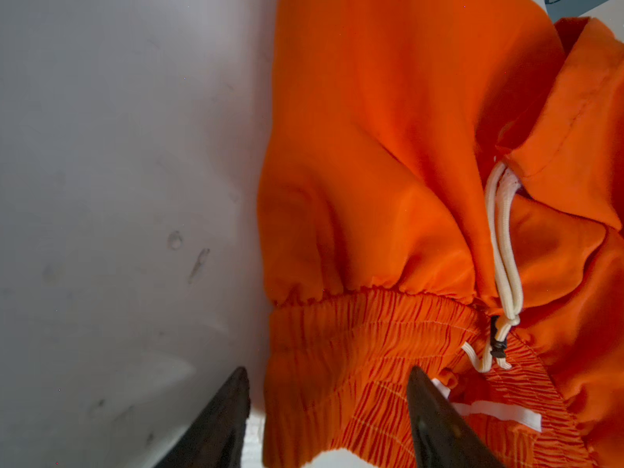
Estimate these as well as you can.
Operator: Does the camera see the surface at (43, 82) from a shorter distance than the white drawstring located at (506, 250)?
Robot: yes
Operator: Does the camera see the surface at (429, 177) from a shorter distance than the surface at (96, 391)?
Robot: no
Operator: Does the camera see the ribbed elastic waistband located at (358, 344) from a shorter distance than the surface at (438, 382)?
Robot: yes
Operator: Does the camera see the surface at (60, 112) from a shorter distance than the surface at (263, 376)?
Robot: yes
Operator: Estimate depth: the surface at (380, 406). I need it in centimeters. No need to be exact.
Robot: 12 cm
